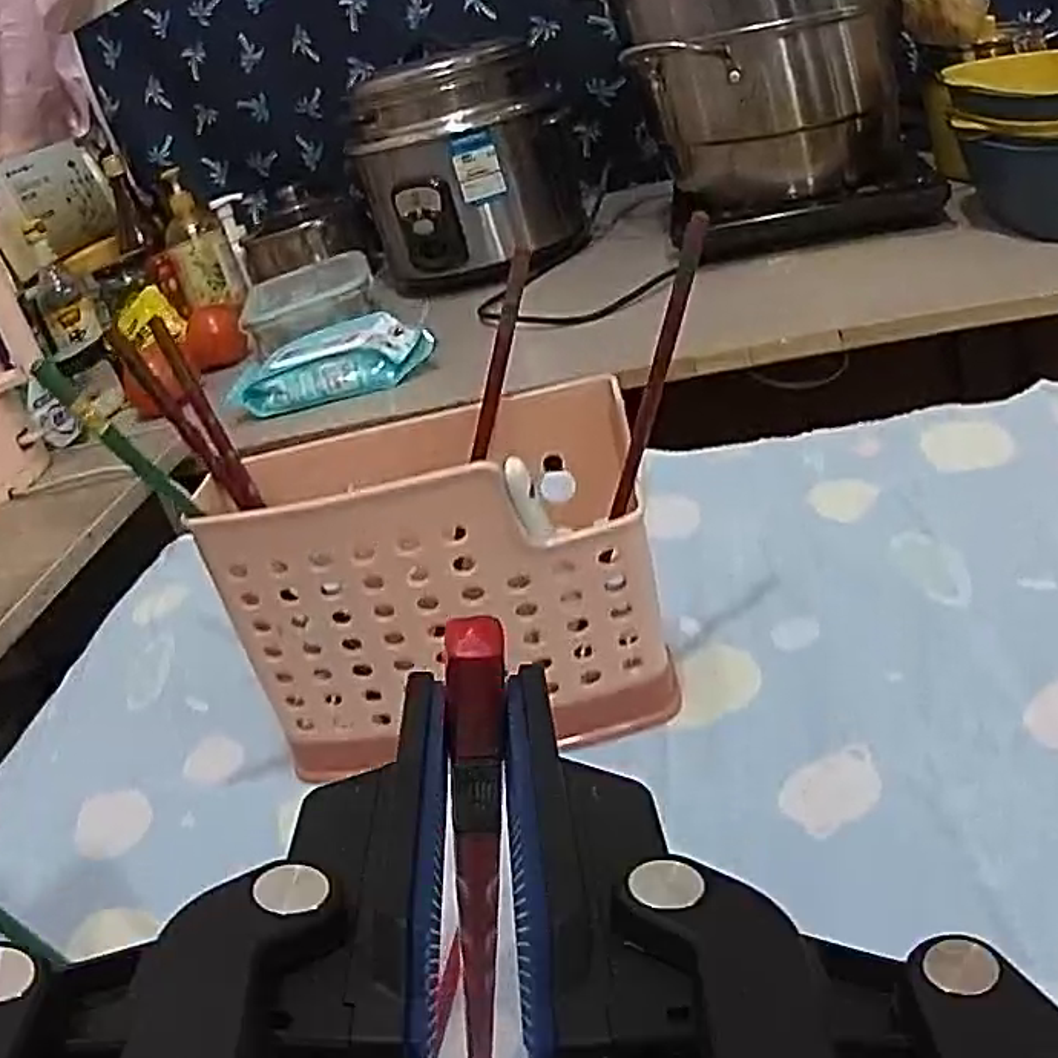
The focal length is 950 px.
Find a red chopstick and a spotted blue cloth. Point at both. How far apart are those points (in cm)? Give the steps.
Red chopstick: pixel (696, 229), depth ≈ 37.6 cm
Spotted blue cloth: pixel (986, 693), depth ≈ 35.7 cm
Offset across the image ≈ 23.2 cm
Depth offset = 37.6 − 35.7 = 1.9 cm
Distance = √(offset across the image² + depth offset²) = √(23.2² + 1.9²) = 23.3 cm
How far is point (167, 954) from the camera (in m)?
0.065
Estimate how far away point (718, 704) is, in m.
0.410
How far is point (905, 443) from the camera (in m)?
0.556
